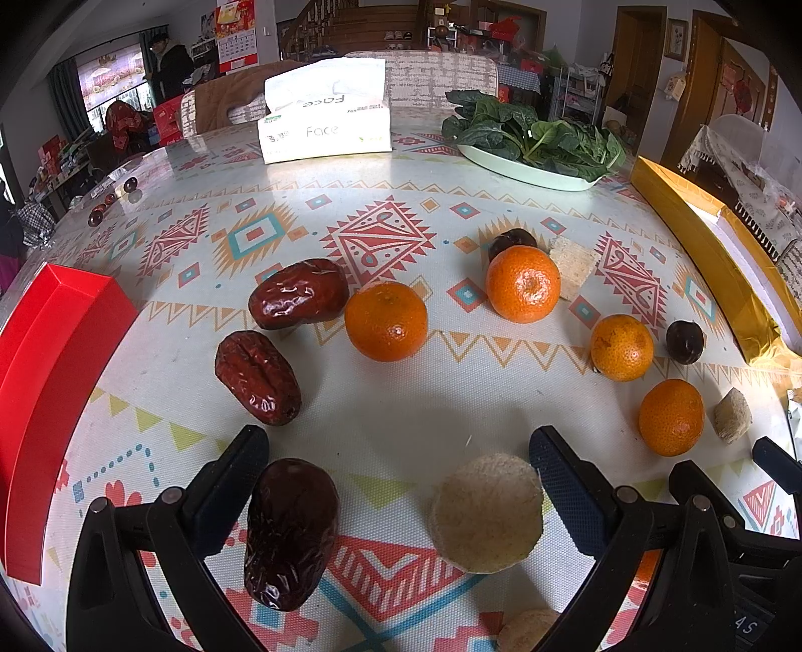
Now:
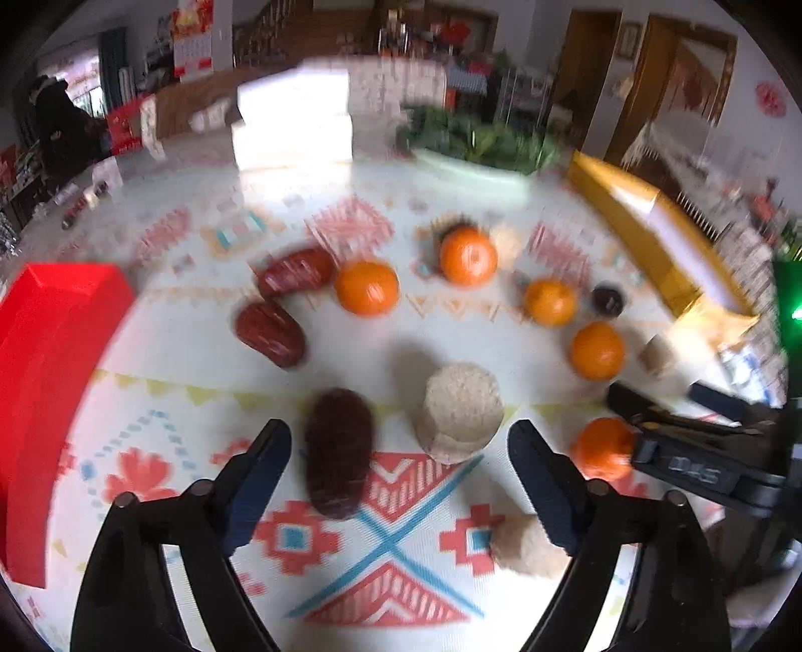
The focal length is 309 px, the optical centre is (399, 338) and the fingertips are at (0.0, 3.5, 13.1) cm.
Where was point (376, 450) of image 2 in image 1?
[374, 539]
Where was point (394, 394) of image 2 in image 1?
[406, 467]
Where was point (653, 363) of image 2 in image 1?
[726, 424]
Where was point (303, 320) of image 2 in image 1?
[301, 360]
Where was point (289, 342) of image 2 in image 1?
[276, 392]
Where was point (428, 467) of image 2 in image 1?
[436, 566]
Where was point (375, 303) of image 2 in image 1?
[393, 342]
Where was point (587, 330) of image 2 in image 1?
[662, 390]
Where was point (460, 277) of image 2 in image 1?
[512, 308]
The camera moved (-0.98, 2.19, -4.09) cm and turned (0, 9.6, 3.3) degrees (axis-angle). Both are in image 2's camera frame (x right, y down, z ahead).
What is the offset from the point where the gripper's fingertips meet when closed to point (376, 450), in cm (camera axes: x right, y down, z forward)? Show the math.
In image 1: (374, 539)
Lens distortion: too large to triangulate
Estimated depth ≈ 13.1 cm
Right of the camera ≈ -1.0 cm
Down from the camera ≈ 5.0 cm
Offset = (right, down, depth) - fingertips = (-1.0, 5.0, 13.1) - (0.0, 3.5, 13.1) = (-1.0, 1.5, 0.0) cm
Between the fingers? maybe
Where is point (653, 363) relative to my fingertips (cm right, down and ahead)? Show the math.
In image 1: (726, 424)
Lens distortion: too large to triangulate
Estimated depth ≈ 16.6 cm
Right of the camera ≈ 18.2 cm
Down from the camera ≈ 1.8 cm
Offset = (right, down, depth) - fingertips = (18.2, 1.8, 16.6) - (0.0, 3.5, 13.1) = (18.2, -1.7, 3.5) cm
Between the fingers? no
